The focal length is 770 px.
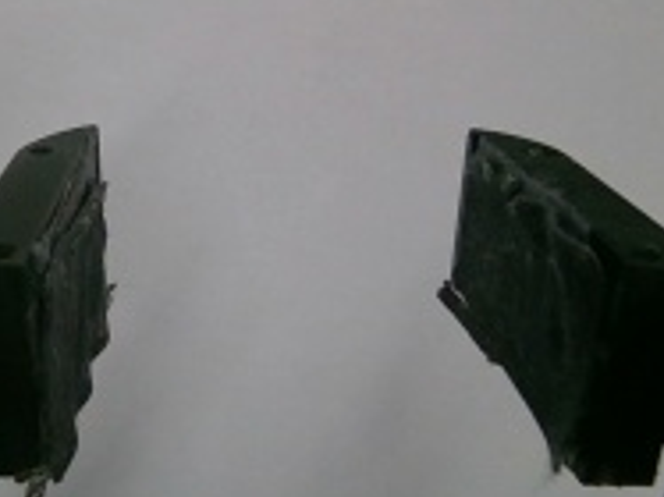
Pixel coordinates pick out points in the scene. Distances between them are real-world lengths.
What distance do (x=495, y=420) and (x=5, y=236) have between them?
0.404 ft

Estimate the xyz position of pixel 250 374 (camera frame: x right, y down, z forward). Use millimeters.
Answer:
(-16, 24, 152)

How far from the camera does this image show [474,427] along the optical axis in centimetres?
16.8

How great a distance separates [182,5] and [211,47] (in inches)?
0.55

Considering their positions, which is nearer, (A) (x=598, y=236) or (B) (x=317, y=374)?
(A) (x=598, y=236)

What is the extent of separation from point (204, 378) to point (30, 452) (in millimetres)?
73

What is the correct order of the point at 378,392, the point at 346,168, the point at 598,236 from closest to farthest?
the point at 598,236
the point at 378,392
the point at 346,168

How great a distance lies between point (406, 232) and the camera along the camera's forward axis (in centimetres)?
18.3

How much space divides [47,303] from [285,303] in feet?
0.29

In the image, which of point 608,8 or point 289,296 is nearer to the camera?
point 289,296

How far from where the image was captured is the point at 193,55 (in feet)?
0.59

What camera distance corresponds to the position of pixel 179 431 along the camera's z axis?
14.1 centimetres

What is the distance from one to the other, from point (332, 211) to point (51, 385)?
106 millimetres

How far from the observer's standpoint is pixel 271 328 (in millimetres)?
158

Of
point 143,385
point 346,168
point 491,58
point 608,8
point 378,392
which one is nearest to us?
point 143,385

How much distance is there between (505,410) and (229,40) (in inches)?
4.14

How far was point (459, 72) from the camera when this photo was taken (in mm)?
215

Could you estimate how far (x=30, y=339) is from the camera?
0.234 ft

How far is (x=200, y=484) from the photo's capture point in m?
0.14

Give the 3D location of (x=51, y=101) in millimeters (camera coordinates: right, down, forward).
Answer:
(-61, -32, 158)

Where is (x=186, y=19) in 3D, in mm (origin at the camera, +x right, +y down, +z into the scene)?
(-36, -57, 184)

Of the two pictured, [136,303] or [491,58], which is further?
[491,58]

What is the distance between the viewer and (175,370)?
0.15 m
